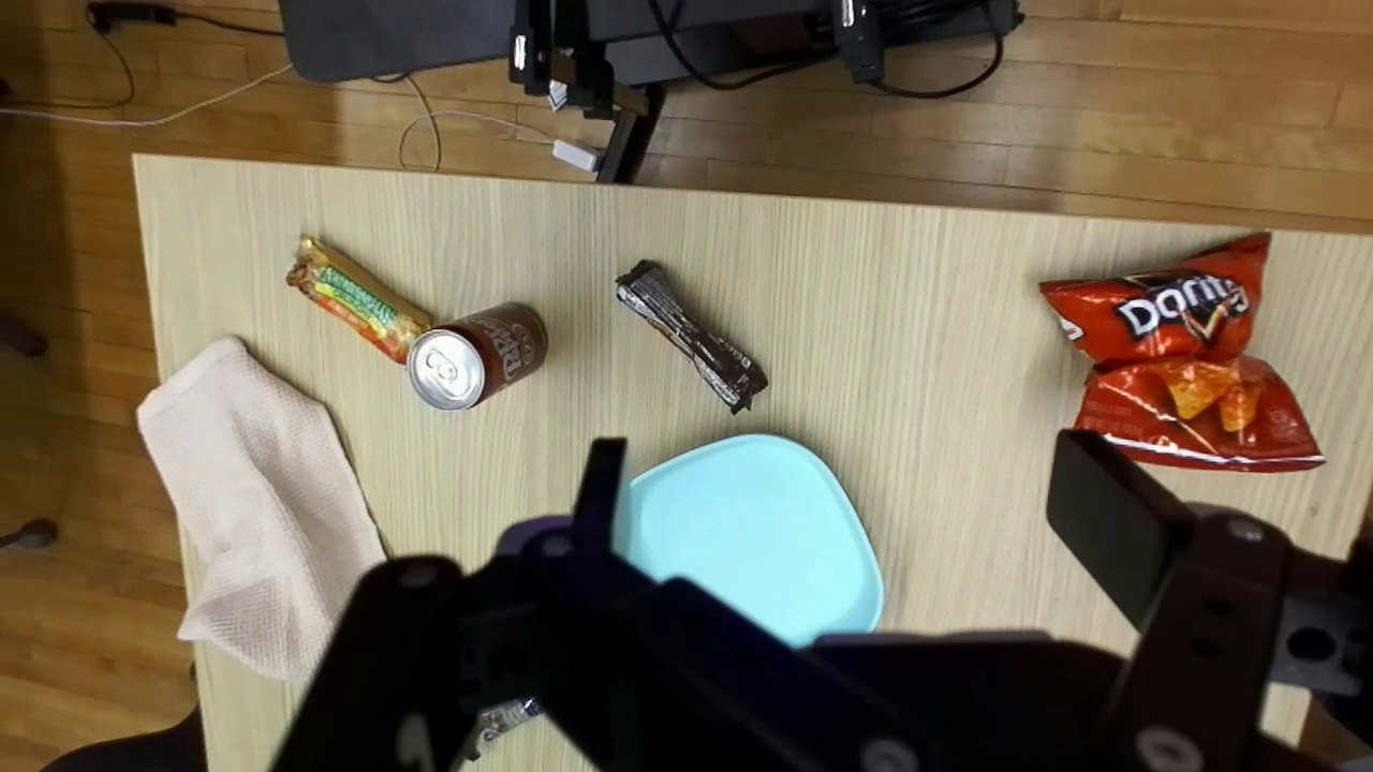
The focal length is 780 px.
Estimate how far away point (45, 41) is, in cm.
145.4
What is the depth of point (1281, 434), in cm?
43.8
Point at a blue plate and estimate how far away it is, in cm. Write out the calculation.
Position in the image: (761, 536)
Edge pixels: (645, 472), (884, 586)
Size in pixels = √((884 − 645)² + (586 − 472)²) = 265 px
True size ≈ 19.0 cm
Distance from the camera = focal length × true size / size in pixels = 780 × 19.0 / 265 = 55.9 cm
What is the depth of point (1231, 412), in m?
0.436
